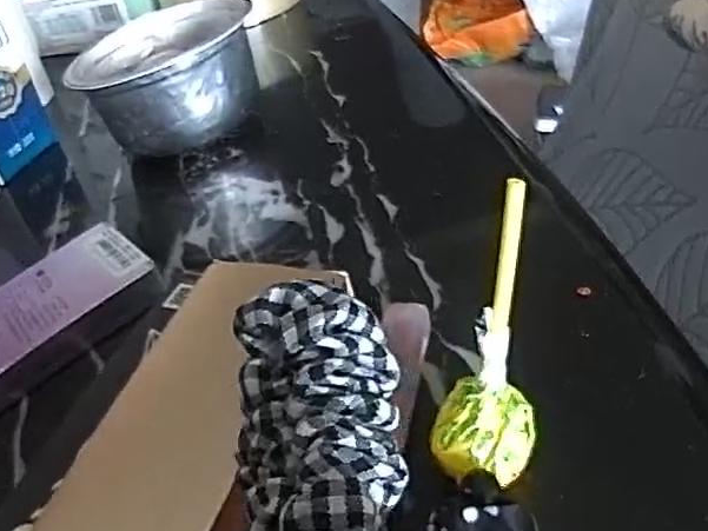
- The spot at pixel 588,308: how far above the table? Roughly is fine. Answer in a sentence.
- The spot at pixel 588,308 is 0 in above the table.
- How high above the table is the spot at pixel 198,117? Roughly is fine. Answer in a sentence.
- Relative to the table, the height of the spot at pixel 198,117 is 1 in.
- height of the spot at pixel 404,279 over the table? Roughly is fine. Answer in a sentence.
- The spot at pixel 404,279 is 0 in above the table.
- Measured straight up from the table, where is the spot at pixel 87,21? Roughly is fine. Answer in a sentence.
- The spot at pixel 87,21 is 1 in above the table.
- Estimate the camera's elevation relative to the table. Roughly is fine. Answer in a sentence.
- The lens's height over the table is 6 in.
